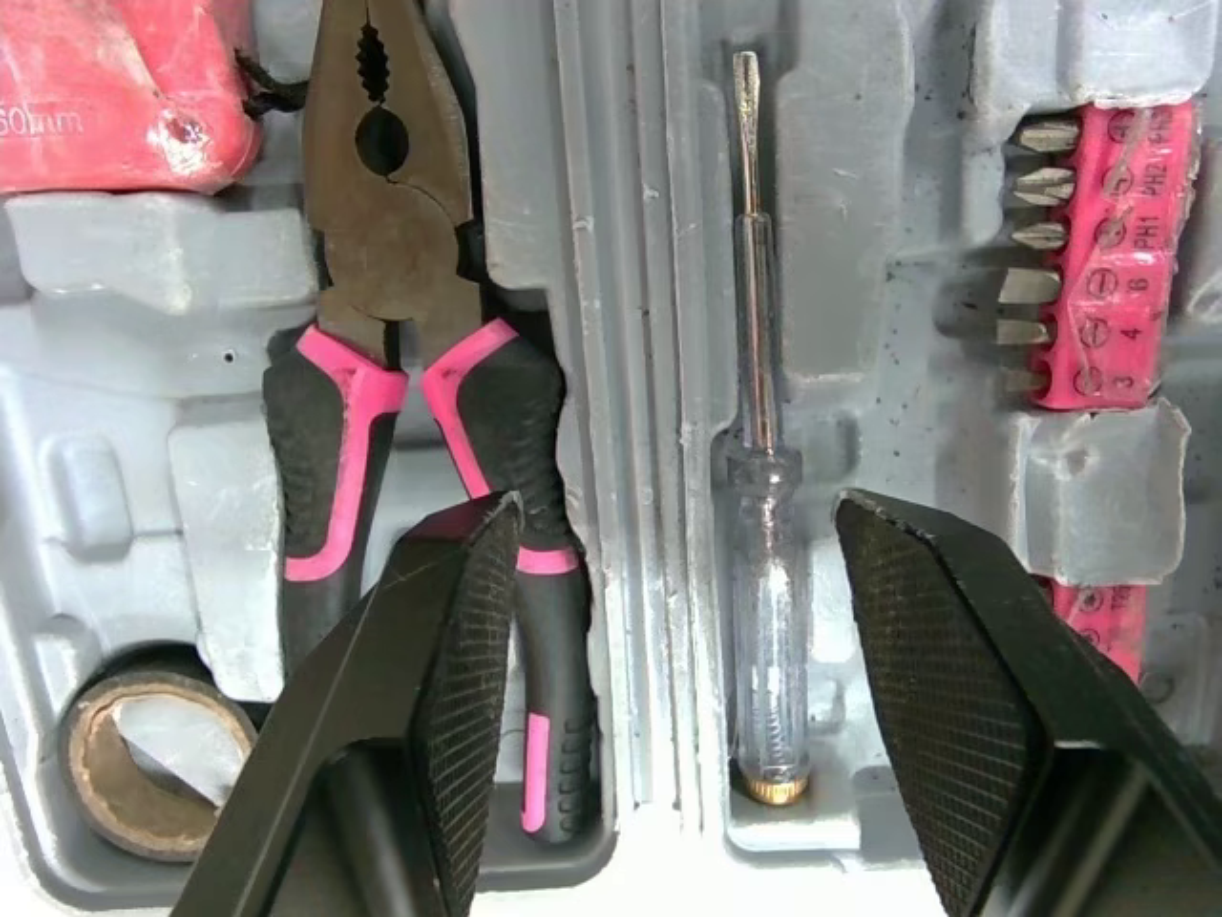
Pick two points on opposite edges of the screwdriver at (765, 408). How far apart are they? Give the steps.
Physical size ~ 13.1 cm
Opposite edges: (759, 69), (773, 804)
Apparent size = sqrt((773 - 759)**2 + (804 - 69)**2) = 735 px
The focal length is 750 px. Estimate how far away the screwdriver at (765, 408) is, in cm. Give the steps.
Distance = focal length * physical size / apparent size = 750 * 13.1 / 735 = 13.4 cm
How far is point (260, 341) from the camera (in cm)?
12.6
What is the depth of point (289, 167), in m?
0.120
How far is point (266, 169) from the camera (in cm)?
12.1
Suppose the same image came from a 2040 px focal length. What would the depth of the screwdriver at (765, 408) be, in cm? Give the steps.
Distance = focal length * physical size / apparent size = 2040 * 13.1 / 735 = 36.4 cm
